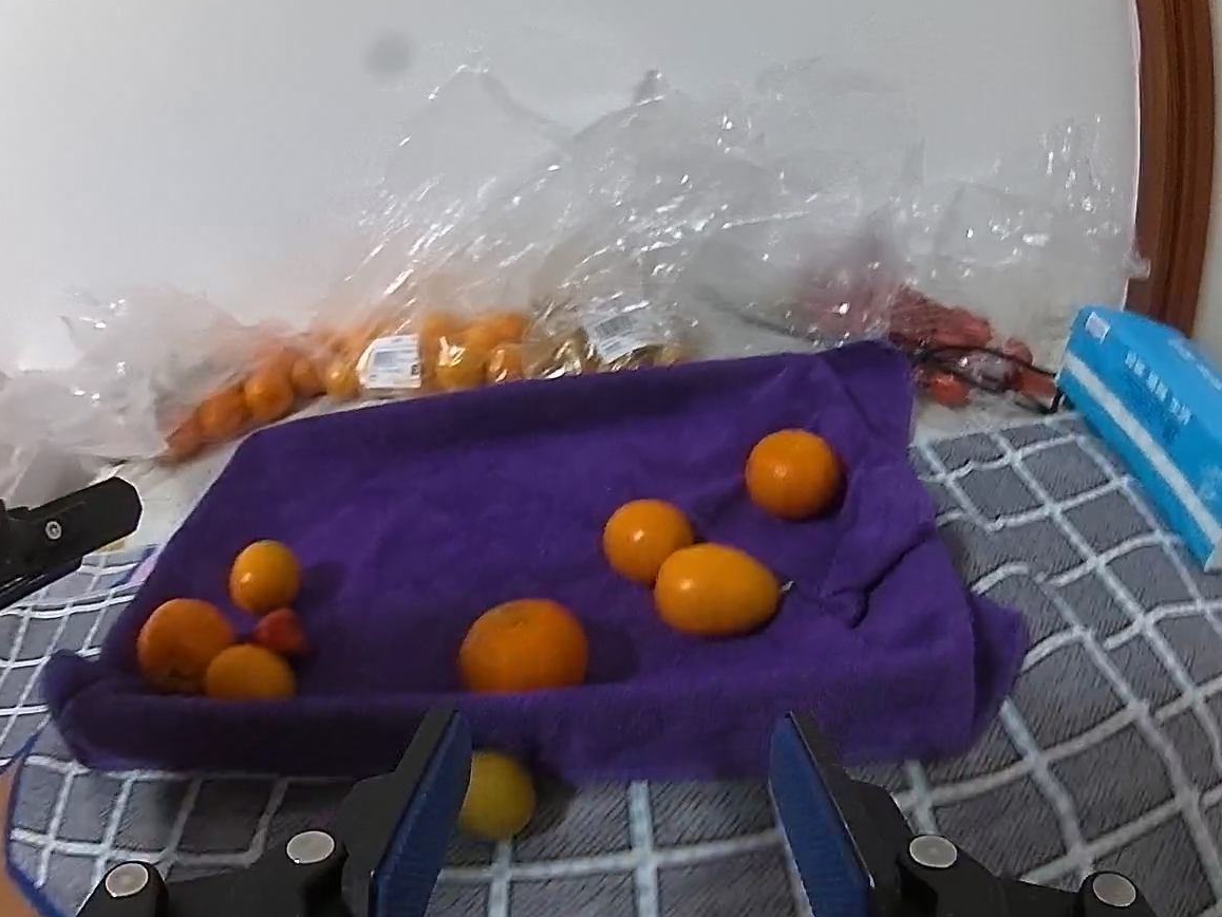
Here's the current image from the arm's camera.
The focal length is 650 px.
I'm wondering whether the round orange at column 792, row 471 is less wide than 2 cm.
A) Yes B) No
B
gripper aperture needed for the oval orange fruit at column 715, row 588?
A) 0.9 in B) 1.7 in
B
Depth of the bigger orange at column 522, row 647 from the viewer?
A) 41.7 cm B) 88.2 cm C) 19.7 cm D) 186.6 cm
C
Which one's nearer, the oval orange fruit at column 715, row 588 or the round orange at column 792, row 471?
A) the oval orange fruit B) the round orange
A
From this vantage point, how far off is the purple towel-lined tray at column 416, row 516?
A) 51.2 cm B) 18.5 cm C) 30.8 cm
C
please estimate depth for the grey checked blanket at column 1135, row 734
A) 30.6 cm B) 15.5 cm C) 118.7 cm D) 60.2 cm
B
